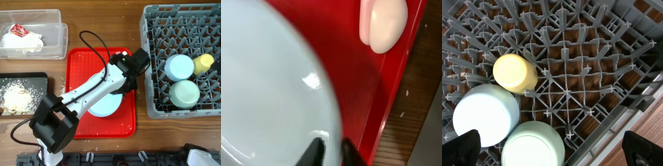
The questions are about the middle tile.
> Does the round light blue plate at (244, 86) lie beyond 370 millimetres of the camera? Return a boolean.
False
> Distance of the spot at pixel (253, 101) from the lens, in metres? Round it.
0.17 metres.
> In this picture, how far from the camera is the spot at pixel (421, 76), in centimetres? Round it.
17 centimetres.
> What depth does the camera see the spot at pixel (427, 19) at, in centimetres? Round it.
15 centimetres.
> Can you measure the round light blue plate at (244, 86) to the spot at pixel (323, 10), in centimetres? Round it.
11 centimetres.
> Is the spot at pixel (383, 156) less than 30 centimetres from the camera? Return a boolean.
True
